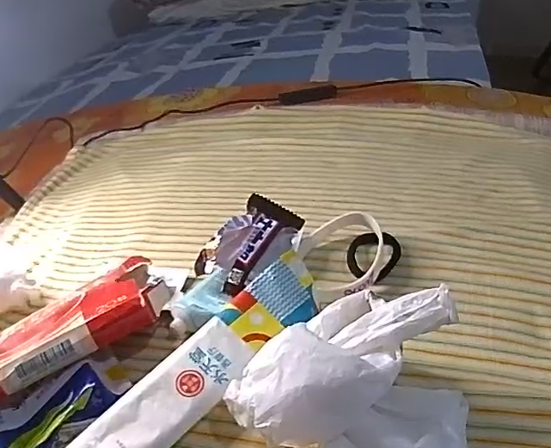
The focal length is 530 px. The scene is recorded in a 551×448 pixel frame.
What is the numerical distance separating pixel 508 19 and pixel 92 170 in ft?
5.23

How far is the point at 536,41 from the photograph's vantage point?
1.61 m

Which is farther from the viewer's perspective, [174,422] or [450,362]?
[450,362]

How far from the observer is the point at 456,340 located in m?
0.28

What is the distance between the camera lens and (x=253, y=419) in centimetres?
22.5

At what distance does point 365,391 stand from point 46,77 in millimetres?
1244

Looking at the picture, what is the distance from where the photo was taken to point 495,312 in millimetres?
289

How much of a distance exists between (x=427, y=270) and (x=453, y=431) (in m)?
0.13

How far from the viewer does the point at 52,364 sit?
0.26 metres

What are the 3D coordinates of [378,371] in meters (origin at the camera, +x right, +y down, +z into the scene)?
(0.044, 0.061, 0.213)

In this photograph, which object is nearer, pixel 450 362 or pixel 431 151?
pixel 450 362

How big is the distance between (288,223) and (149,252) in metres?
0.11

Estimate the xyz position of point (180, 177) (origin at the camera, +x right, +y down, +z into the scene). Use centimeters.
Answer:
(-8.6, -4.4, 47.6)

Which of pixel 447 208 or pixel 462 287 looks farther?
pixel 447 208

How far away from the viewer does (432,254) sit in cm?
33.6

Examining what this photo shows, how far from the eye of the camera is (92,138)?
0.61 meters

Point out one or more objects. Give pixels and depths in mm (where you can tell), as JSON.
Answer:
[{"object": "black hair tie", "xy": [376, 256]}, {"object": "plastic bag", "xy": [350, 407], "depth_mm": 209}]

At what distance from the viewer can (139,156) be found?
0.53 meters
